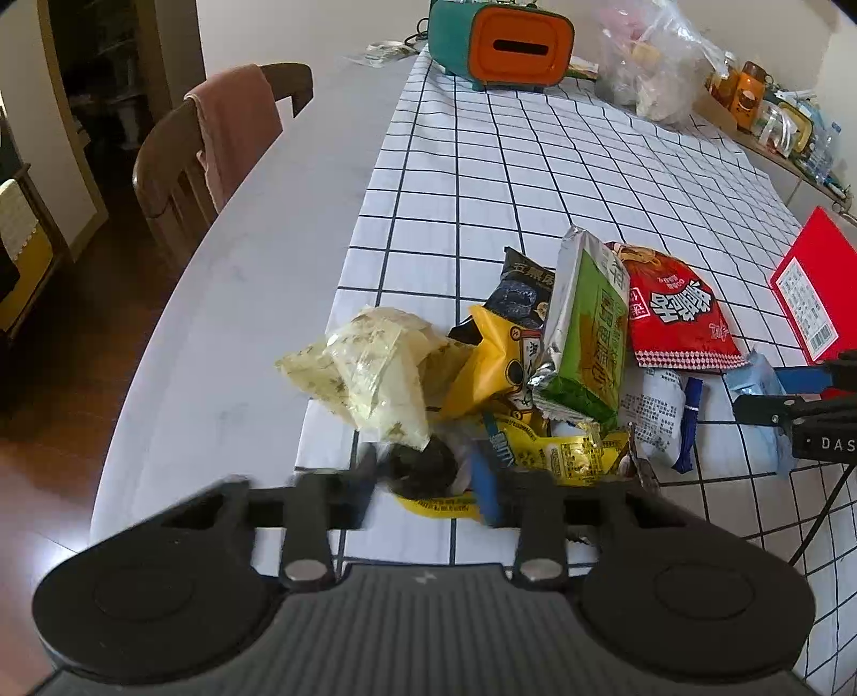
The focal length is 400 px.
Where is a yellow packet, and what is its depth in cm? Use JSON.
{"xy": [495, 373], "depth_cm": 17.3}
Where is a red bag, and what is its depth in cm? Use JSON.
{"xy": [676, 325], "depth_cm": 20.2}
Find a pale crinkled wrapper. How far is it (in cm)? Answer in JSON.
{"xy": [367, 368], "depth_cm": 14.7}
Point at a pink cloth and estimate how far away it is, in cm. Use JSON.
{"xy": [239, 119], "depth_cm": 49.0}
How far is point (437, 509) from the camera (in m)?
0.156
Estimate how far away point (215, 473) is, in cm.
17.0
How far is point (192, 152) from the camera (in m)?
0.440
